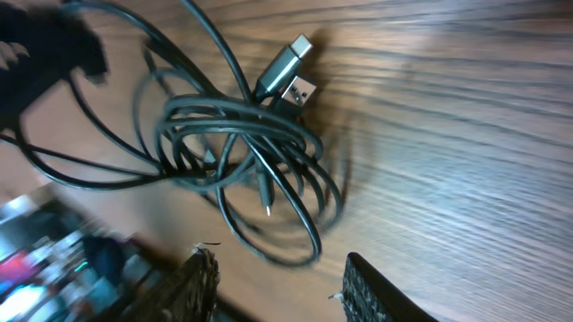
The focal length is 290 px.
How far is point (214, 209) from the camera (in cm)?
30.1
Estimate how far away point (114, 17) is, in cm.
23.4
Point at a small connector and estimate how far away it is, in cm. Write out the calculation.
Position in the image: (279, 72)
Opposite edges: (257, 99), (306, 38)
Size in pixels = sqrt((306 - 257)^2 + (99 - 38)^2) = 78 px
Actual size ≈ 3.9 cm
Depth = focal length * actual size / size in pixels = 290 * 3.9 / 78 = 14.5 cm
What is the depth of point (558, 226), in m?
0.121
